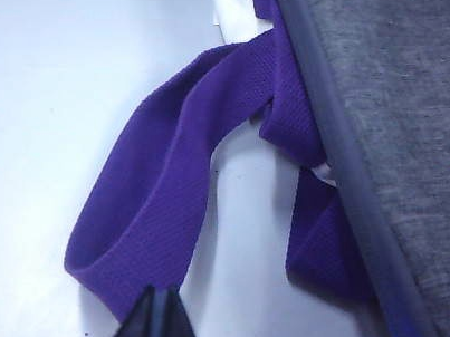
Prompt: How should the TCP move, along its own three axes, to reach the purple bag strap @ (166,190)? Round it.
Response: You'd move 0.01 metres left, 0.06 metres down and 0.10 metres forward.

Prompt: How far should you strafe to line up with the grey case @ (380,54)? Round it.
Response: Estimate: 0.08 metres right.

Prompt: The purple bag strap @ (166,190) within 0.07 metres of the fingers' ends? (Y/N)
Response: N.

